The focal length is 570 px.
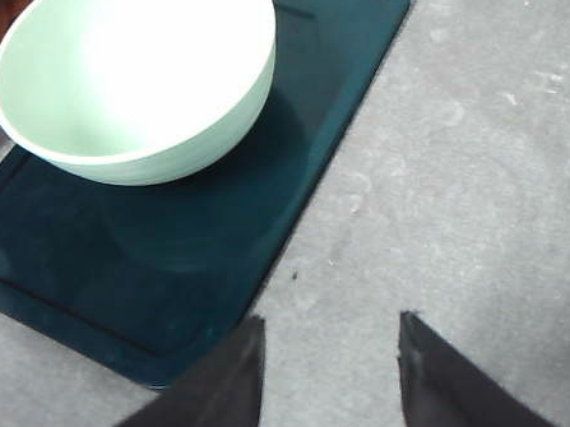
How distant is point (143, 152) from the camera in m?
0.24

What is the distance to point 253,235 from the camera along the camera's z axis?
0.911 ft

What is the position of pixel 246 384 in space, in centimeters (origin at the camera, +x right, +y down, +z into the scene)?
(-0.7, 3.0, 10.4)

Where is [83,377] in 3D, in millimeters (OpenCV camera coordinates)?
(-88, 72, 265)

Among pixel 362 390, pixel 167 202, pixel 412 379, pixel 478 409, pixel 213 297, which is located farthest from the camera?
pixel 167 202

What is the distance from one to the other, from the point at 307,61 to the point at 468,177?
4.47 inches

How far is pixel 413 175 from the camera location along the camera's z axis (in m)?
0.28

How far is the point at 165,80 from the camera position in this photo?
1.051 ft

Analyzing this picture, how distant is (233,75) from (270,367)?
151 mm

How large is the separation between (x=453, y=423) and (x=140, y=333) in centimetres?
20.4

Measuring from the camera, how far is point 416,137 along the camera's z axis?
0.29 m

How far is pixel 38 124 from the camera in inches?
10.90

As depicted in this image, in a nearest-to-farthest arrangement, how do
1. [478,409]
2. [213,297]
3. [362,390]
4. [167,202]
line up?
[478,409] → [362,390] → [213,297] → [167,202]

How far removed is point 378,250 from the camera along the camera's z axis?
0.873 feet

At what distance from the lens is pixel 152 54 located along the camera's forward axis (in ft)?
1.05

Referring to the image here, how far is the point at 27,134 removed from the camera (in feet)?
0.86

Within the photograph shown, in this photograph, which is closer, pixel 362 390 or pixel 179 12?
pixel 362 390

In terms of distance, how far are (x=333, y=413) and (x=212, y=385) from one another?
156 millimetres

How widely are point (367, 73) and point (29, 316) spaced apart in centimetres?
20.5

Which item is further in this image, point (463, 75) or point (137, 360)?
point (463, 75)

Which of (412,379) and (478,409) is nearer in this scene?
(478,409)

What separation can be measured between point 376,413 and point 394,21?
211 millimetres

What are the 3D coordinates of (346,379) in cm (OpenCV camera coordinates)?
(2.6, 6.9, 24.2)
